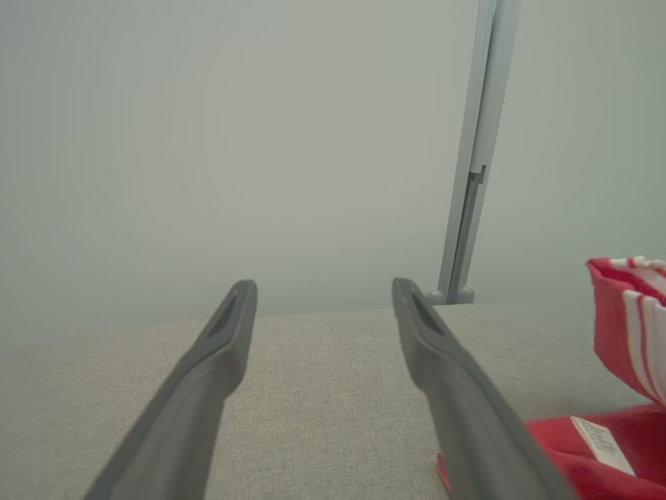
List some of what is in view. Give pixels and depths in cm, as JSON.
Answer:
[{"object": "post", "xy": [476, 153], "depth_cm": 66.4}]

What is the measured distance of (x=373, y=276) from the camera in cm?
69.8

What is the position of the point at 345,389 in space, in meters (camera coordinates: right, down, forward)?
(0.011, 0.118, 0.280)

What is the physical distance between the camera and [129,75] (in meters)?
0.510

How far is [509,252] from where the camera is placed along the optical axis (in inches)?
29.23

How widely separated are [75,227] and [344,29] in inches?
21.71

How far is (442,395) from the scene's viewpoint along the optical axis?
0.072m

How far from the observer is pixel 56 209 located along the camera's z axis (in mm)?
546

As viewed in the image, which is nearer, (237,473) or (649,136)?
(237,473)

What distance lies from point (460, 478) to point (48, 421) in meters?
0.313

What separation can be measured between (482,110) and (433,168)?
0.138 meters

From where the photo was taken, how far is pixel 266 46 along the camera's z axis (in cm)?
53.4

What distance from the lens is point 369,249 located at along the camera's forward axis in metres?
0.676

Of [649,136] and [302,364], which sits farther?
[649,136]

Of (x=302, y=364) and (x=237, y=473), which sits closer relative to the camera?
(x=237, y=473)

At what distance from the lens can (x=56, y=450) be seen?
0.218 m

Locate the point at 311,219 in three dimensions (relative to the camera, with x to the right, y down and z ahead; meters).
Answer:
(-0.038, -0.057, 0.636)

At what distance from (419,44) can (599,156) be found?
456 mm
